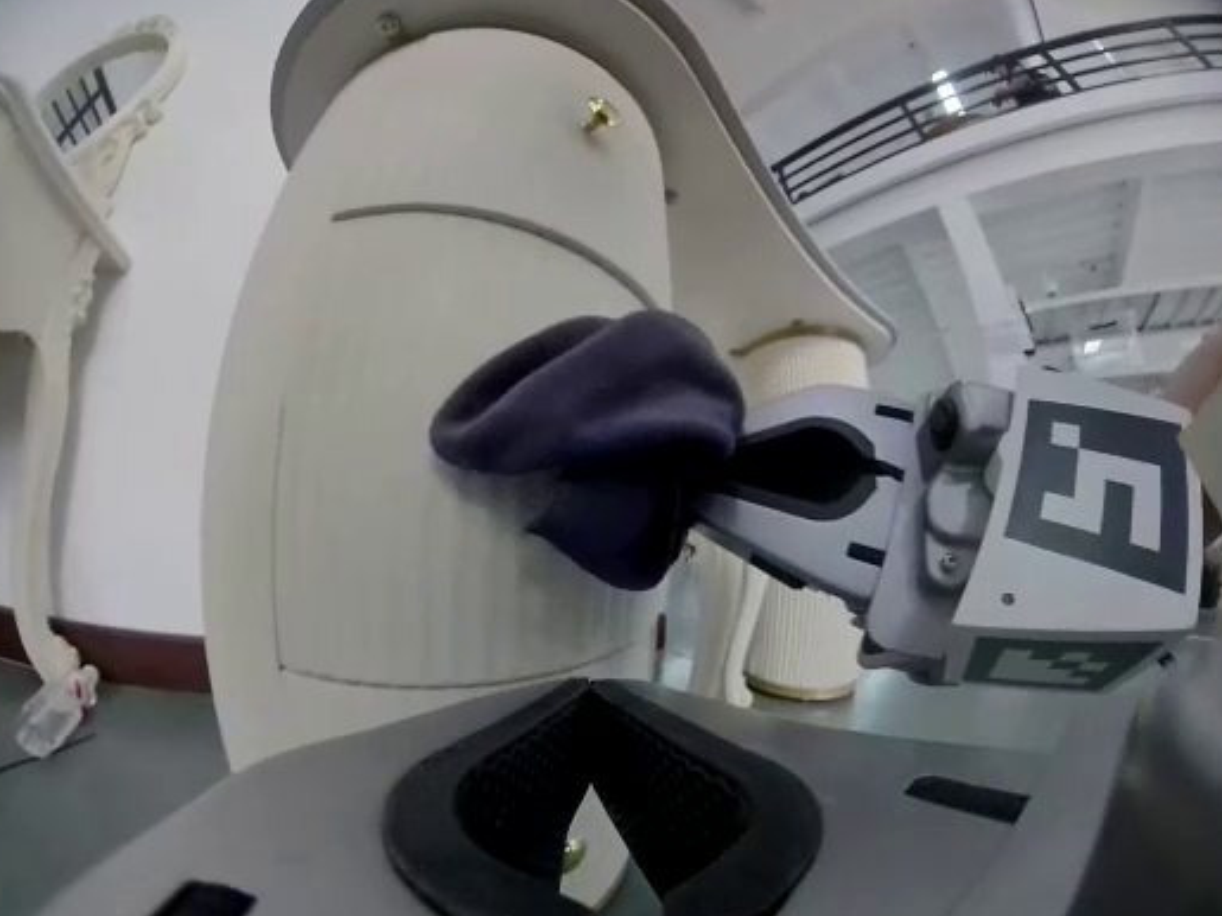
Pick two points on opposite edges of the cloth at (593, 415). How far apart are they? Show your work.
Physical span ≈ 10.5 cm
Edges: (503, 352), (701, 492)
Apparent span = √((701 - 503)² + (492 - 352)²) = 242 px
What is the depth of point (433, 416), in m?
0.145
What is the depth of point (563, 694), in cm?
9.6
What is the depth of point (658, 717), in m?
0.082
